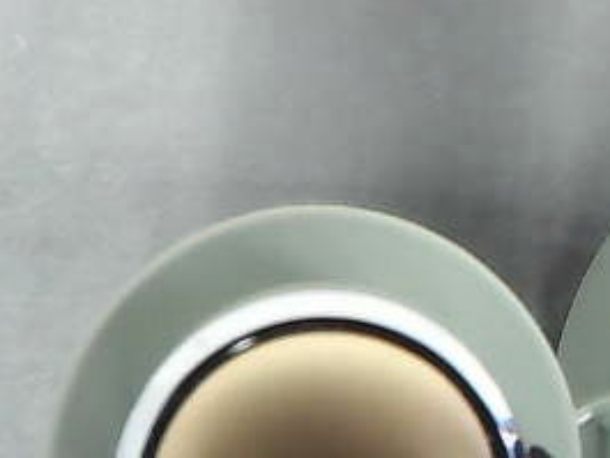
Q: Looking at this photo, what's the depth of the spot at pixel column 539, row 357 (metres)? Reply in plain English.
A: From the lens, the spot at pixel column 539, row 357 is about 0.136 metres away.
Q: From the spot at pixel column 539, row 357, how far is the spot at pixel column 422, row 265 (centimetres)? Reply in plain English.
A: A straight line from the spot at pixel column 539, row 357 to the spot at pixel column 422, row 265 would be 2.3 centimetres long.
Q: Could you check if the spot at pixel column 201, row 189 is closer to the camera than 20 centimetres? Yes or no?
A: No.
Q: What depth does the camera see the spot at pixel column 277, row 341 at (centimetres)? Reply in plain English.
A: The estimated depth of the spot at pixel column 277, row 341 from the camera is 10.8 centimetres.
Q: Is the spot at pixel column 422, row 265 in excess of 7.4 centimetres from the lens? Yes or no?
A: Yes.
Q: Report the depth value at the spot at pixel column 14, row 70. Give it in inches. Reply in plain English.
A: The range from the camera to the spot at pixel column 14, row 70 is 16.9 inches.
